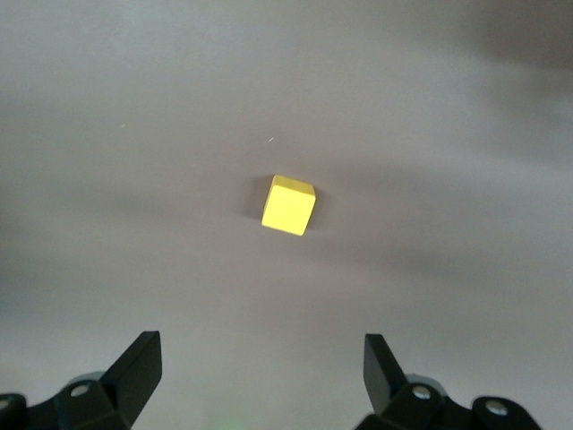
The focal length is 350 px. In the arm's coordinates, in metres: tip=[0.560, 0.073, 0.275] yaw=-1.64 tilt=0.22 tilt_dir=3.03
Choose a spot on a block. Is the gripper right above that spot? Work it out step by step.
Block: at (289, 204)
Going straight down, the gripper lands at: (278, 201)
Error right in the image ≈ 0.013 m
Error up in the image ≈ -0.003 m
Image right, in the arm's axes = (cos(yaw), sin(yaw)) = (cos(-1.64), sin(-1.64)) = (-0.069, -0.998)
Image up, in the arm's axes = (-sin(yaw), cos(yaw)) = (0.998, -0.069)
Move = error right × image right + error up × image up = 0.013 × (-0.069, -0.998) + (-0.003) × (0.998, -0.069) = (-0.004, -0.013) m
Goal = tip + move = (0.560, 0.073) + (-0.004, -0.013) = (0.556, 0.060) m
Length of the move = √((-0.004)² + (-0.013)²) = 0.014 m
Lined up (within 0.02 m)? 0.014 < 0.02, so yes
